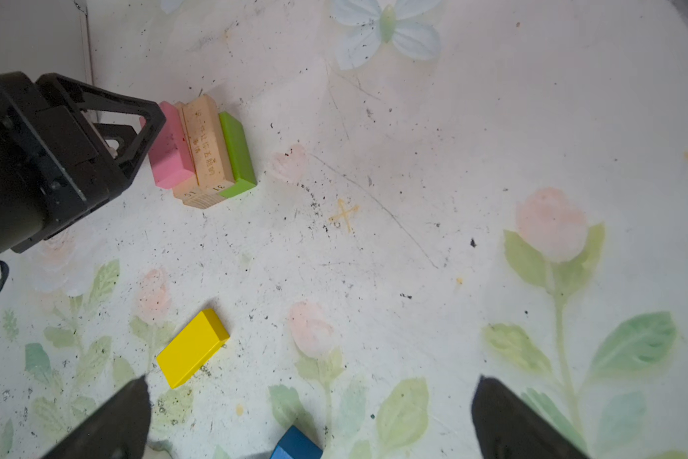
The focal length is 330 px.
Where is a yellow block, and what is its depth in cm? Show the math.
Location: (193, 349)
Edge pixels: (164, 375), (220, 320)
Span in pixels = √((220 - 164)² + (375 - 320)²) = 78 px
Physical span ≈ 6.5 cm
Distance from the camera = focal length × physical span / span in pixels = 330 × 6.5 / 78 = 27.5 cm
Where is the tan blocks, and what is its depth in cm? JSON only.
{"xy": [207, 145], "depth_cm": 26.8}
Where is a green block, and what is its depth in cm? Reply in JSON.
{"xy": [238, 151], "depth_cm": 28.3}
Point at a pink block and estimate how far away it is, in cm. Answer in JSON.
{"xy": [167, 151], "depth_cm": 25.9}
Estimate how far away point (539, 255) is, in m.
0.222
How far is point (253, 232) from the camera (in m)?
0.292
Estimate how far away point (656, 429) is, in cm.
19.2
